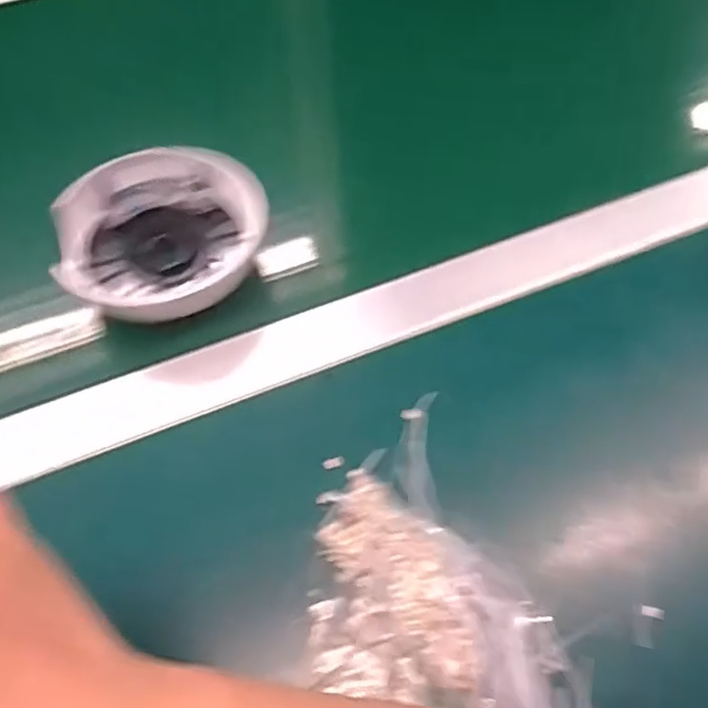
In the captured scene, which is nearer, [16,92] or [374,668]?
[374,668]

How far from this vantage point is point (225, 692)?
0.555ft

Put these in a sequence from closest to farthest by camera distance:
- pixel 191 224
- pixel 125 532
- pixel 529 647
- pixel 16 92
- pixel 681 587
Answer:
pixel 529 647
pixel 125 532
pixel 681 587
pixel 191 224
pixel 16 92

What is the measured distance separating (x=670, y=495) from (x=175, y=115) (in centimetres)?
71.7

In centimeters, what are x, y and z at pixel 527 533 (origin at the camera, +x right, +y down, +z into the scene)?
(10.3, 10.7, 40.2)

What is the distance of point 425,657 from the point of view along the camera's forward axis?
0.295m

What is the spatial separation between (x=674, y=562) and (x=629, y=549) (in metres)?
0.025

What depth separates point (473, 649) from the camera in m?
0.294

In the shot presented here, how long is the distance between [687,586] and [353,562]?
20.2 cm

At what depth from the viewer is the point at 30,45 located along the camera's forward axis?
0.731 meters

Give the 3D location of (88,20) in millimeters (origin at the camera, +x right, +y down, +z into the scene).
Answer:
(-293, -369, 743)

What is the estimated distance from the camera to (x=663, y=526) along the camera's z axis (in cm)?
39.3

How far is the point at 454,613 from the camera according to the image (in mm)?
302

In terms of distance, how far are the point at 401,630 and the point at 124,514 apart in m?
0.144

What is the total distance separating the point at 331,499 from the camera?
1.088ft

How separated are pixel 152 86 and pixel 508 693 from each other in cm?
76.8

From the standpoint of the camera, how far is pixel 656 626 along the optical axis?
0.377 meters

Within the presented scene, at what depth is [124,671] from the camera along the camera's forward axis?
0.164m

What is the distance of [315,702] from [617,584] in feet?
0.877

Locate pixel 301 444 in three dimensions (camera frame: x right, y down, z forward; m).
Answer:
(-0.028, 0.049, 0.361)

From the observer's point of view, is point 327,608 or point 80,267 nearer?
point 327,608

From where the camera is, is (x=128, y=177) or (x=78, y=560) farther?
(x=128, y=177)

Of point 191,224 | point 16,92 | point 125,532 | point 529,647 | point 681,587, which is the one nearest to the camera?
point 529,647
